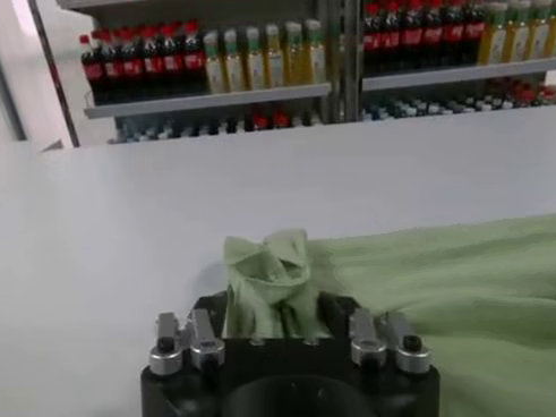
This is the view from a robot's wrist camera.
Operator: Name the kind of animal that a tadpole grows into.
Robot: A frog or toad
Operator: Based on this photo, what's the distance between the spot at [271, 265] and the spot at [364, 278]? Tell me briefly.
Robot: roughly 0.066 meters
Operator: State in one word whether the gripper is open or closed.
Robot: Closed
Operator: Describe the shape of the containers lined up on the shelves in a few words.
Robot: Tall and cylindrical with narrow necks
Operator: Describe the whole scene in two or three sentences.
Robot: A black gripper with metal linkages holds a bunched-up part of a light green cloth over a white surface. The rest of the cloth spreads out to the right. In the background, shelves hold rows of bottles with dark and yellowish drinks.
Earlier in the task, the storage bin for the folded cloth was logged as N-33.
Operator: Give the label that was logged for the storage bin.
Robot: N-33
